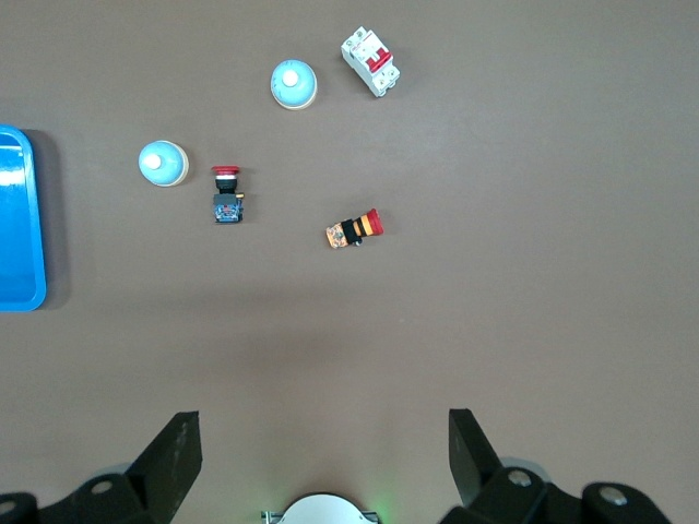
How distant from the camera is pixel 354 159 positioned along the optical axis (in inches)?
23.84

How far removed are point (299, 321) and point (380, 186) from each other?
23.5cm

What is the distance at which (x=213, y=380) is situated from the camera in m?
0.657

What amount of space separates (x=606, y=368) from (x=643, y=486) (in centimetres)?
21.5

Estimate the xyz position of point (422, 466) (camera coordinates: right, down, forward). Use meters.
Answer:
(0.112, 0.327, 0.676)

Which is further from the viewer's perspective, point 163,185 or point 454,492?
point 454,492

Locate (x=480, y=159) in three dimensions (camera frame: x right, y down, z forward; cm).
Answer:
(18.3, -14.9, 60.3)

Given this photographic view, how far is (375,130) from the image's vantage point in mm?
599

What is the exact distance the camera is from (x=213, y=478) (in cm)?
68.2

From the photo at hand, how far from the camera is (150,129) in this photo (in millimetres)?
601

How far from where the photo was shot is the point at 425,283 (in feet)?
2.070

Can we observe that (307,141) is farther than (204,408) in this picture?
No

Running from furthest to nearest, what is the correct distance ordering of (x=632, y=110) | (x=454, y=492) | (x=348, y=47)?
1. (x=454, y=492)
2. (x=632, y=110)
3. (x=348, y=47)

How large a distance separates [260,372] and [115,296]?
0.249 meters

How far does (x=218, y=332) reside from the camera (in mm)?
645

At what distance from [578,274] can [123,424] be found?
0.743 meters

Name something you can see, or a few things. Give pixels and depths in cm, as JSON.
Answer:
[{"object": "orange-and-red push button", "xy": [355, 229], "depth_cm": 59.3}]

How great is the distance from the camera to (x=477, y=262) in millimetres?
626
